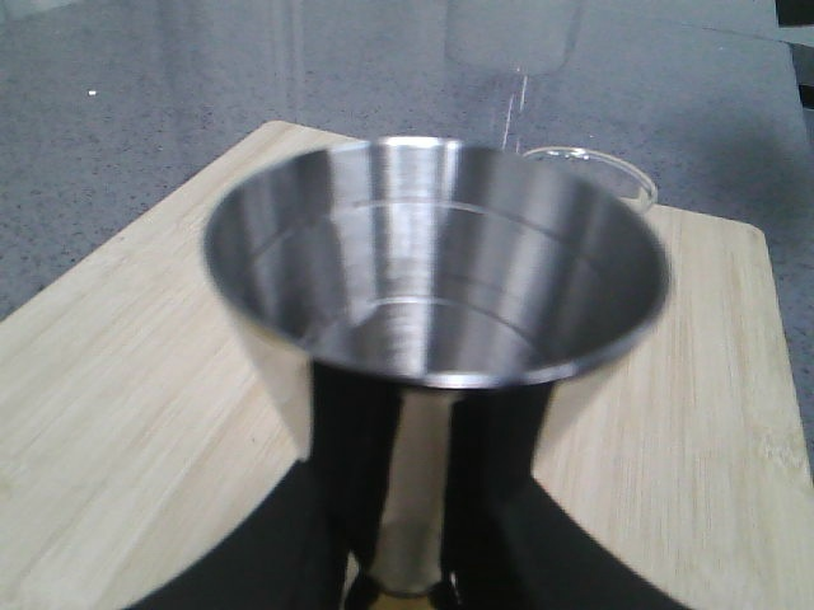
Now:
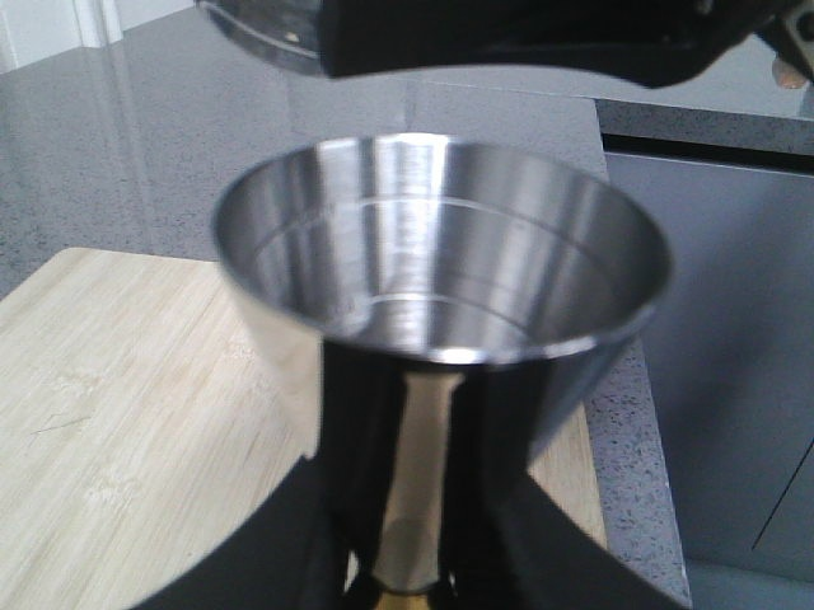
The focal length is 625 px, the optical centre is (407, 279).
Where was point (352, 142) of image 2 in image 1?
moved
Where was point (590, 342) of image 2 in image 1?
on the gripper
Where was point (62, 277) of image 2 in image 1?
[270, 145]
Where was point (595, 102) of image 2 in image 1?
[790, 47]
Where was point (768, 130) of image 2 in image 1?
out of view
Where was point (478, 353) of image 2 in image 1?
moved
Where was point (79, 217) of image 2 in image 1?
[273, 101]
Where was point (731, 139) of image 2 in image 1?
out of view
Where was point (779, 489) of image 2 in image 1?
out of view
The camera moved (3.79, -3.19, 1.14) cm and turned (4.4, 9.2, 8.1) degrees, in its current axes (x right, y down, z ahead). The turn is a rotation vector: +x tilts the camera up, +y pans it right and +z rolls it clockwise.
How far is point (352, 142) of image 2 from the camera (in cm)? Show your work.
Same point in image 1: it moved, so can't triangulate
Estimated depth: about 9.2 cm
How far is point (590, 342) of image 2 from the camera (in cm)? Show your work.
Same point in image 1: it moves with the camera, so can't triangulate
Estimated depth: about 5.9 cm
